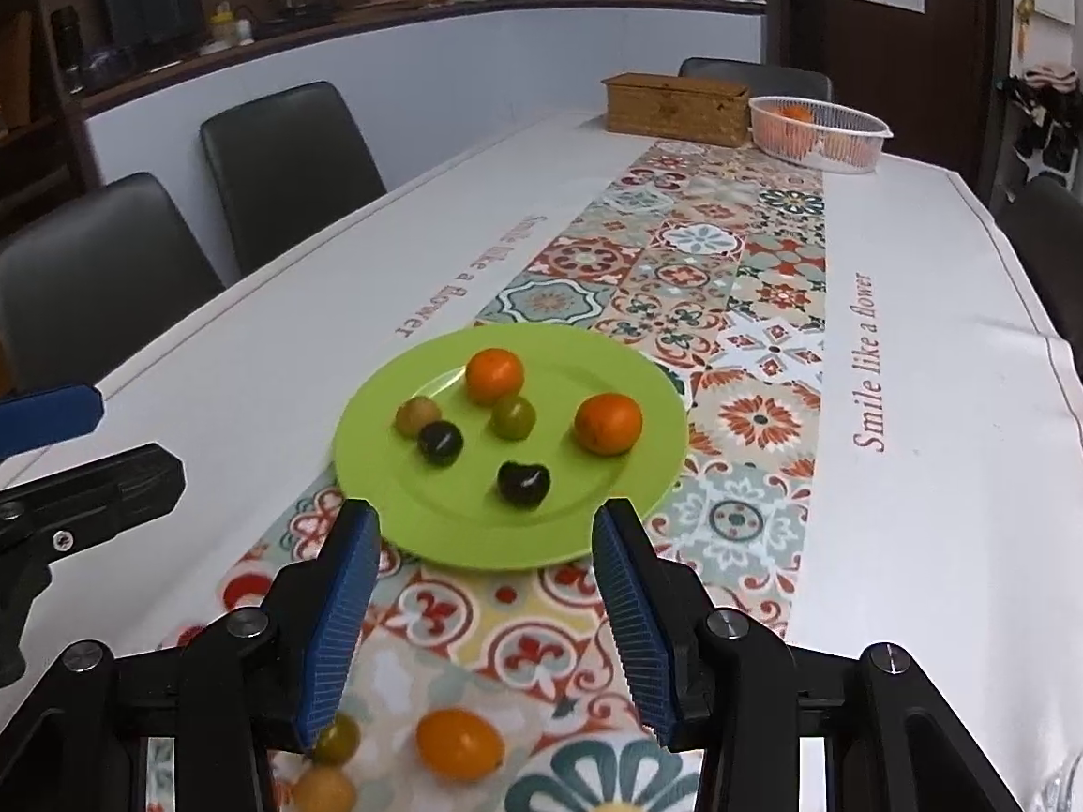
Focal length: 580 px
I'm curious, which is larger in real life, the green plate @ [448, 517] or the small orange fruit @ [609, 420]?
Answer:
green plate
i want the green plate @ [448, 517] where the small orange fruit @ [609, 420] is. how far left/right, up/down and forward/back in camera terms? I need it in cm.
Answer:
right: 9.1 / up: 5.2 / forward: 1.3
